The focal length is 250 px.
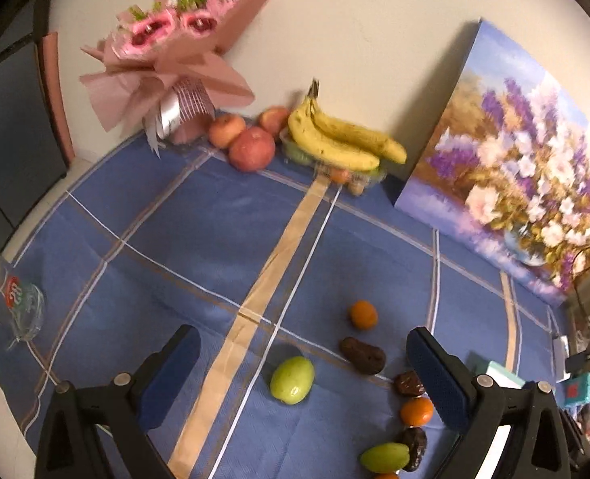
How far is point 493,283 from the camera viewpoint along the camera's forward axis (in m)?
0.360

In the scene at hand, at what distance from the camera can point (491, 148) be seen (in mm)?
290

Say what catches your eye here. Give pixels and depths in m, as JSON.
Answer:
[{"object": "green fruit", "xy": [292, 379], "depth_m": 0.207}]

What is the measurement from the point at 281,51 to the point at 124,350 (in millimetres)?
527

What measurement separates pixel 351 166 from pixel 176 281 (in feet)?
1.012

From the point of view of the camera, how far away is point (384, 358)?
23.8 centimetres

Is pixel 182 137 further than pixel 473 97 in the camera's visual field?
Yes

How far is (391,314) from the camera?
0.974 ft

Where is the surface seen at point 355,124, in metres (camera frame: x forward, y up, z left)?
(0.418, 0.217, -0.111)

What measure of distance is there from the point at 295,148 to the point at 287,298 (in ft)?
0.794

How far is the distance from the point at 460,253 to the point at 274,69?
496 mm

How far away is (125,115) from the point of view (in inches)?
11.55

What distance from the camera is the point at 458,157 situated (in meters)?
0.326

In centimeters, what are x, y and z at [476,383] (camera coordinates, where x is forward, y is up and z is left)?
(5.5, -4.6, -6.0)

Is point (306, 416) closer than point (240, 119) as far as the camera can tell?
Yes

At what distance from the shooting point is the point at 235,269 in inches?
11.78

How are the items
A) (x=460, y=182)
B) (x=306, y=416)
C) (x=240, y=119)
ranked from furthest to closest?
(x=240, y=119) > (x=460, y=182) > (x=306, y=416)

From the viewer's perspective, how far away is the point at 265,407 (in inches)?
8.26
